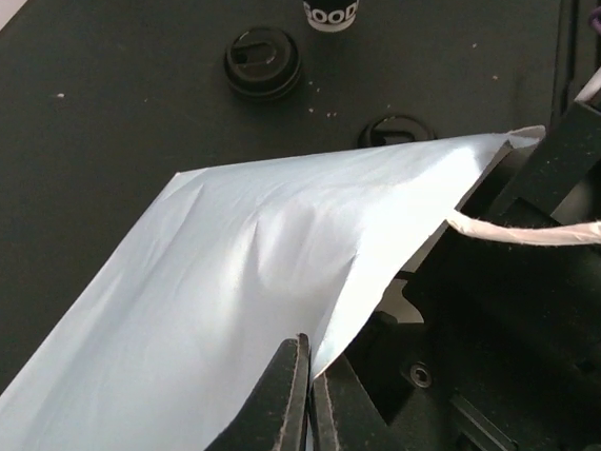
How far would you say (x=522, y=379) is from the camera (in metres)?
0.11

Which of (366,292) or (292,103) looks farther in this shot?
(292,103)

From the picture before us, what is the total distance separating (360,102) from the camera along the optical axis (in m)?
0.46

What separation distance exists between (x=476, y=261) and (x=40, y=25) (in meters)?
0.67

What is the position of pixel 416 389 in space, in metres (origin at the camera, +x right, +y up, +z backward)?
(0.031, -0.044, -0.110)

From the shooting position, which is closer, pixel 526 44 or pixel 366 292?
pixel 366 292

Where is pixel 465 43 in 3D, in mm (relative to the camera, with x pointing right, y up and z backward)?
(198, 217, -484)

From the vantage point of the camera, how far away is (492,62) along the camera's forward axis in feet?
1.54

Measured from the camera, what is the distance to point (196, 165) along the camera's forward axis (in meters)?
0.44

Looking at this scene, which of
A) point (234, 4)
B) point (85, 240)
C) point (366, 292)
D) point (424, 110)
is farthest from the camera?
point (234, 4)

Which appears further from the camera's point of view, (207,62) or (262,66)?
(207,62)

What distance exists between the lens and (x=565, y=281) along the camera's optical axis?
3.96 inches

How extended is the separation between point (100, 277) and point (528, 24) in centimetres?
55.7

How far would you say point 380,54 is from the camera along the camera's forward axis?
0.49 metres

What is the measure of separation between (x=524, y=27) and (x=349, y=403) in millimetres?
567

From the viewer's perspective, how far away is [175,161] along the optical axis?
0.44 m

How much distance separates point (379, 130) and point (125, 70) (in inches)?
12.86

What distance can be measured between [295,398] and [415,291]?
7.9cm

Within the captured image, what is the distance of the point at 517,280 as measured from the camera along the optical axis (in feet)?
0.36

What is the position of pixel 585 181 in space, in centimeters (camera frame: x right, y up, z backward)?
(6.7, 1.0, -9.4)

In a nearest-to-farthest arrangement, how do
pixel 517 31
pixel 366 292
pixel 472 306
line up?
1. pixel 366 292
2. pixel 472 306
3. pixel 517 31

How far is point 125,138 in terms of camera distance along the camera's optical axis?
463 mm

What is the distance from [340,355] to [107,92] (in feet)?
1.69
